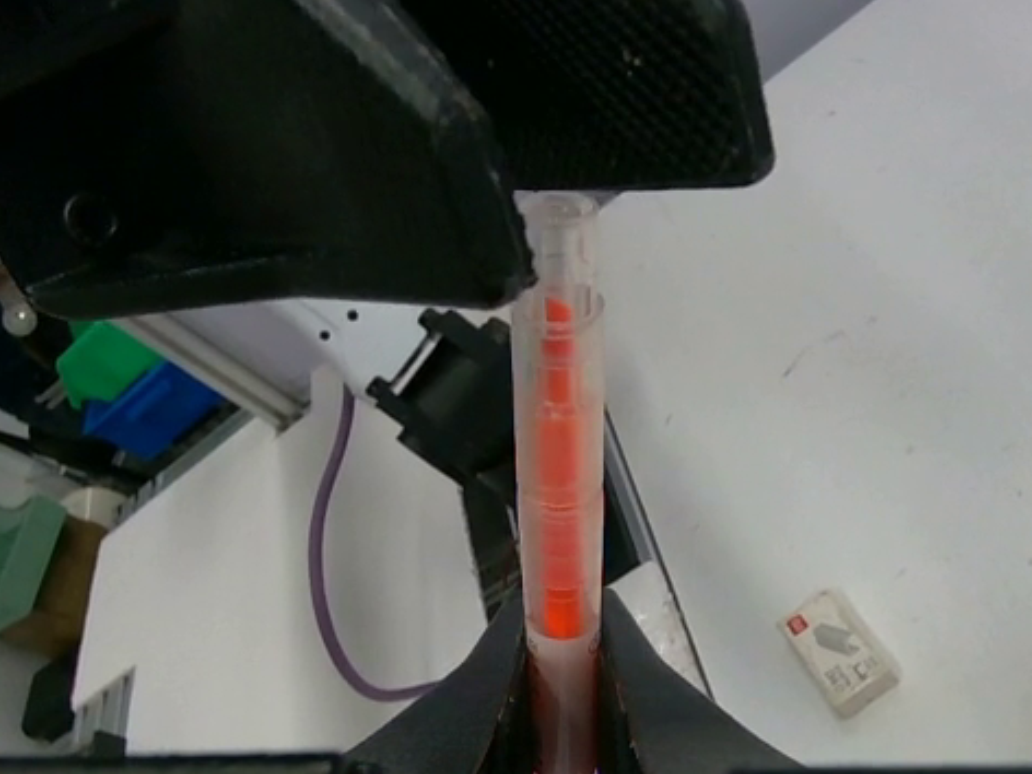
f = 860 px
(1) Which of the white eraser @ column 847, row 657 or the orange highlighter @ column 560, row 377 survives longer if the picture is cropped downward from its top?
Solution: the white eraser
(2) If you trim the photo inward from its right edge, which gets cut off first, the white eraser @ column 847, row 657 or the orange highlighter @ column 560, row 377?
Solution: the white eraser
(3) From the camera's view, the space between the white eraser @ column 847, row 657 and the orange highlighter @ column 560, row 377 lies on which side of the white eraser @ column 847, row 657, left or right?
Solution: left
